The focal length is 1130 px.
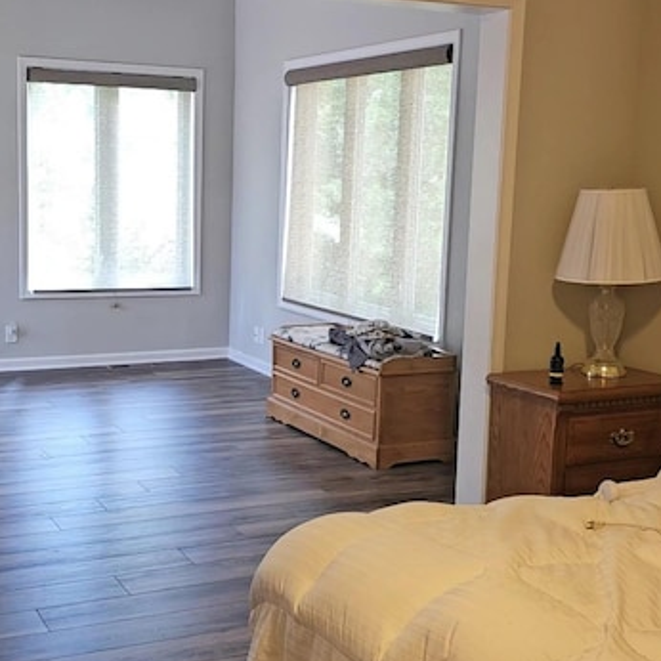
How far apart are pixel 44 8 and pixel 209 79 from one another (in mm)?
1309

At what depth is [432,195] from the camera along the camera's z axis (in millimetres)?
6307

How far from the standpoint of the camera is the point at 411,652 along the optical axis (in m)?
2.27

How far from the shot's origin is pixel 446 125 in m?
6.16

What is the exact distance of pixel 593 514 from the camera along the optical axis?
293 centimetres

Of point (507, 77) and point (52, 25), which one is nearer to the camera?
point (507, 77)

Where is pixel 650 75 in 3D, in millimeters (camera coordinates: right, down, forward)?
(1277, -1019, 4743)

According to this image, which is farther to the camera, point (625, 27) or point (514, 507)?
point (625, 27)

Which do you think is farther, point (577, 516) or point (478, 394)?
point (478, 394)

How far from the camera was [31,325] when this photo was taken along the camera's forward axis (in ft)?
26.8

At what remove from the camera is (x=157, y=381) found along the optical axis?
7888 mm

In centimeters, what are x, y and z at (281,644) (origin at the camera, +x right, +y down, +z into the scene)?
(-12, 78, 276)

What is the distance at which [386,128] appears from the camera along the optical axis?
22.0 ft

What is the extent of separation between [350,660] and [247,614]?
53.5 inches

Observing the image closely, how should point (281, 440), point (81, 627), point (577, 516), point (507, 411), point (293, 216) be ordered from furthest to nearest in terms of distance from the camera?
point (293, 216), point (281, 440), point (507, 411), point (81, 627), point (577, 516)

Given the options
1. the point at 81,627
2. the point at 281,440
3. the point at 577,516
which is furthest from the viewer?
the point at 281,440

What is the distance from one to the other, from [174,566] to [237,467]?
150cm

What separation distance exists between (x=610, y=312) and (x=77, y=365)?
15.7ft

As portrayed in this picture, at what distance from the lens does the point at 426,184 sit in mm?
6352

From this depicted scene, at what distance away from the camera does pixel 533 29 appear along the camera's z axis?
4546 millimetres

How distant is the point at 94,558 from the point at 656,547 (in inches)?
89.1

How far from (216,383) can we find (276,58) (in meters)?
2.29

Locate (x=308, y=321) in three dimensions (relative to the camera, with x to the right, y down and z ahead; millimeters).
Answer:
(-150, -55, 7564)
